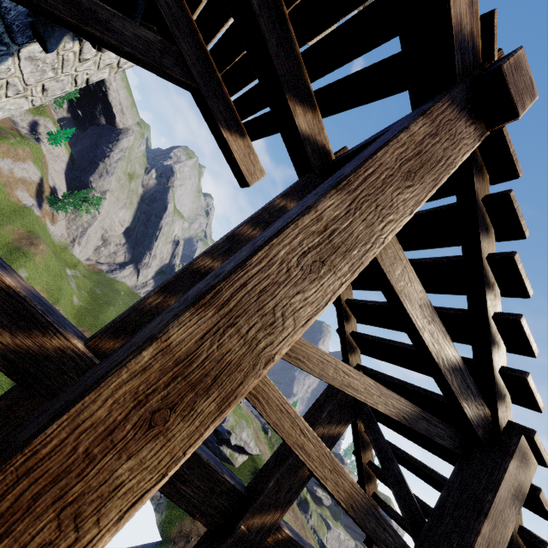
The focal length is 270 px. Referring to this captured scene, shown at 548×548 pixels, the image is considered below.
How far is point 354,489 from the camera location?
144cm

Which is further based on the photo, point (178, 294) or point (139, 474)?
point (178, 294)

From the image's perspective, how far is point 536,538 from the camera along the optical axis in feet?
5.99

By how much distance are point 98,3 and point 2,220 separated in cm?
6047

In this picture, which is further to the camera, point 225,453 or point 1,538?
point 225,453

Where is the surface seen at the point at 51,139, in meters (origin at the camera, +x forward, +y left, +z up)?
(57.56, 46.68, 28.33)

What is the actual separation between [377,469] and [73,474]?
332cm

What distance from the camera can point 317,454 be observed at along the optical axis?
1.33m

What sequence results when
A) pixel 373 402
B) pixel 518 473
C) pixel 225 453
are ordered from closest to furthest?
pixel 373 402, pixel 518 473, pixel 225 453

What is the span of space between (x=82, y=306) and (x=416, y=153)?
224ft

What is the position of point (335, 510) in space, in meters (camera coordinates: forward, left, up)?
(78.69, -17.58, -67.99)

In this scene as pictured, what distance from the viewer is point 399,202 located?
1.27m

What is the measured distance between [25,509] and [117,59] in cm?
677

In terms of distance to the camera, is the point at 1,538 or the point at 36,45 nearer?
the point at 1,538

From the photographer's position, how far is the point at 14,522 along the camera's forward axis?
0.65 m

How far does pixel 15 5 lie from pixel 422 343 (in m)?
4.69

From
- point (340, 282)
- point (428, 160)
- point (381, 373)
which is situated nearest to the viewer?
point (340, 282)

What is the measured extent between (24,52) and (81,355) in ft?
13.6

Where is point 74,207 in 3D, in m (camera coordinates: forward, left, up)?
(61.44, 44.83, 14.88)

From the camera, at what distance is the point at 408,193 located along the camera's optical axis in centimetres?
130

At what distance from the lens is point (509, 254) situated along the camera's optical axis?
1677mm

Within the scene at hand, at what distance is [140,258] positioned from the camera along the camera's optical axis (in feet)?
260

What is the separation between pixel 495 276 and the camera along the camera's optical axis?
181 cm
